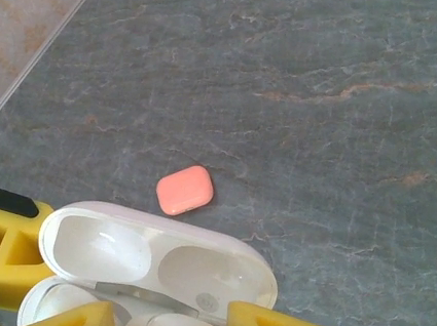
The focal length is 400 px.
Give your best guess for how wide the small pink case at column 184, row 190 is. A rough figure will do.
6 centimeters
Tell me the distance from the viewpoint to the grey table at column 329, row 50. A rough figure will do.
45 centimeters
